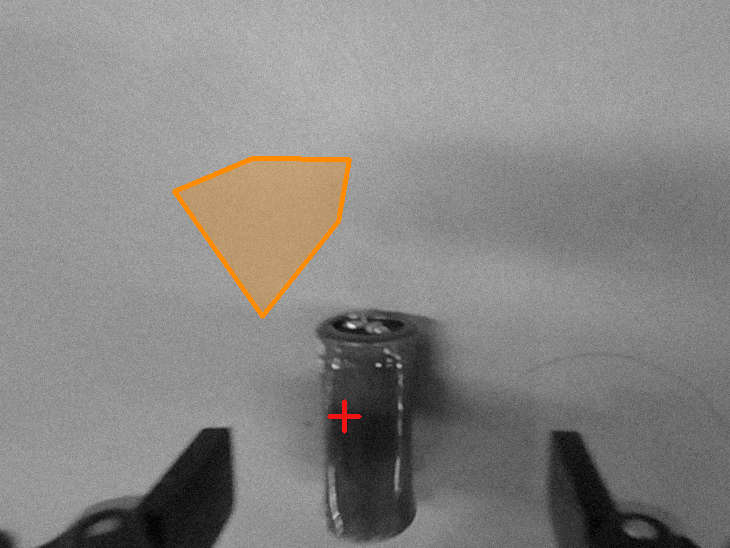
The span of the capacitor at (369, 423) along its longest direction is 2.7 in.
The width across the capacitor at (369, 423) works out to 1.0 in.
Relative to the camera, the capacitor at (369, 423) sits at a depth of 6.9 in.
